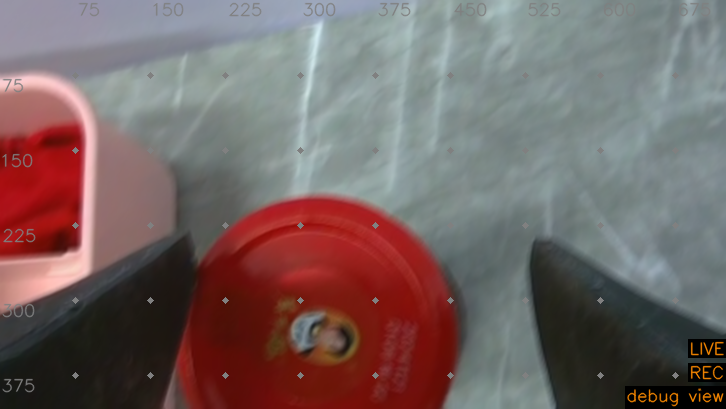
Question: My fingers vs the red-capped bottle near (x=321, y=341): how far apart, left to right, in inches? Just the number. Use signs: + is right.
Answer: -0.3

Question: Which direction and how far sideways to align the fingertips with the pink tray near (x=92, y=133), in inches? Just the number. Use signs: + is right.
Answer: -3.7

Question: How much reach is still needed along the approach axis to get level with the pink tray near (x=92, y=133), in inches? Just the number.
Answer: 2.7

